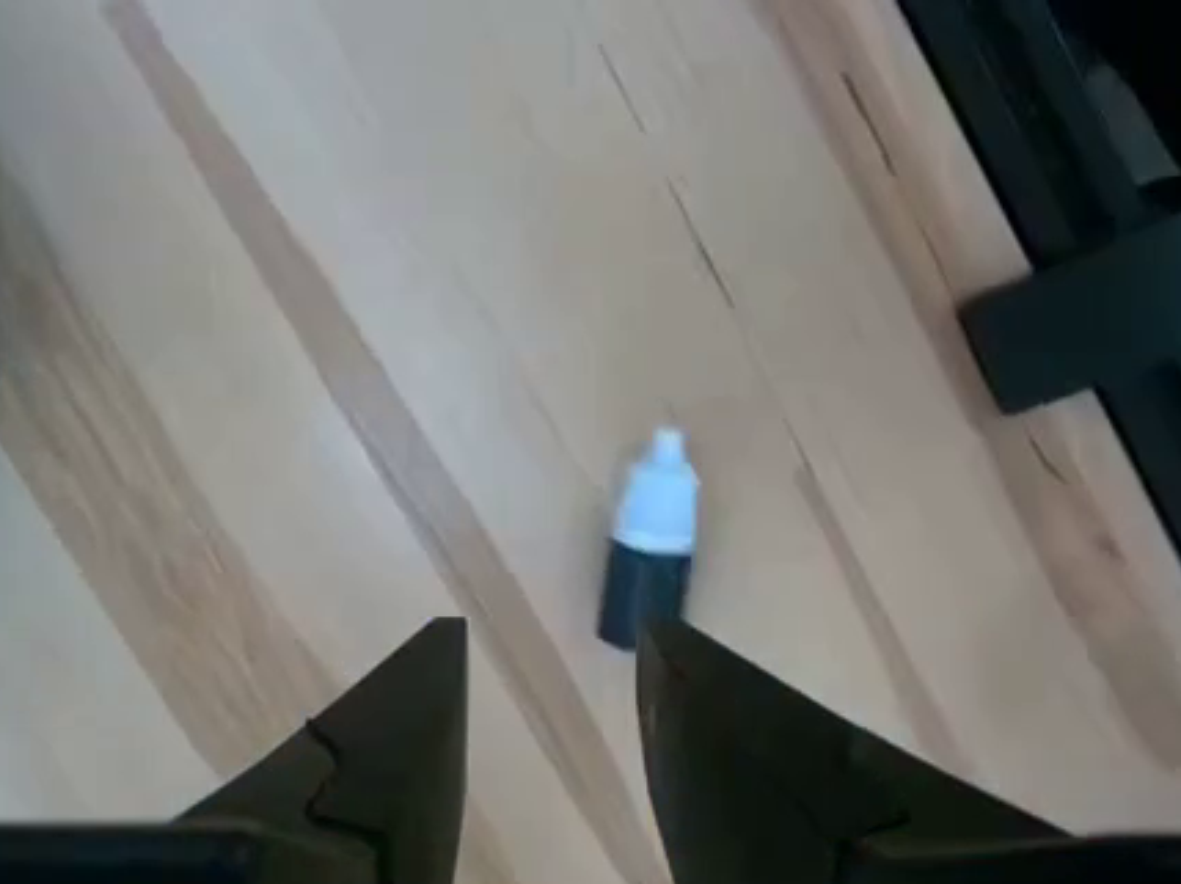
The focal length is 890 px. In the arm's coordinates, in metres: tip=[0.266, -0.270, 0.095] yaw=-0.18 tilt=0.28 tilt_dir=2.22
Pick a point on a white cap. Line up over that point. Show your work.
White cap: at (651, 538)
Spot straight below the gripper: (610, 528)
Gap right in the image ≈ 0.009 m
Gap up in the image ≈ 0.000 m
Image right, in the arm's axes = (cos(yaw), sin(yaw)) = (cos(-0.18), sin(-0.18)) = (0.984, -0.179)
Image up, in the arm's axes = (-sin(yaw), cos(yaw)) = (0.179, 0.984)
Move = gap right · image right + gap up · image up = 0.009 · (0.984, -0.179) + 0.000 · (0.179, 0.984) = (0.009, -0.002) m
Goal = tip + move = (0.266, -0.270) + (0.009, -0.002) = (0.275, -0.272) m
Length of the move = √(0.009² + (-0.002)²) = 0.009 m
Lined up before moving (within 0.02 m)? 0.009 < 0.02, so yes
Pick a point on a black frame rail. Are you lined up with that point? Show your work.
Black frame rail: at (1132, 276)
Spot straight below the gripper: (610, 528)
Gap right in the image ≈ 0.098 m
Gap up in the image ≈ 0.052 m
Image right, in the arm's axes = (cos(yaw), sin(yaw)) = (cos(-0.18), sin(-0.18)) = (0.984, -0.179)
Image up, in the arm's axes = (-sin(yaw), cos(yaw)) = (0.179, 0.984)
Move = gap right · image right + gap up · image up = 0.098 · (0.984, -0.179) + 0.052 · (0.179, 0.984) = (0.106, 0.034) m
Goal = tip + move = (0.266, -0.270) + (0.106, 0.034) = (0.372, -0.236) m
Length of the move = √(0.106² + 0.034²) = 0.111 m
Lined up (within 0.02 m)? 0.111 ≥ 0.02, so no
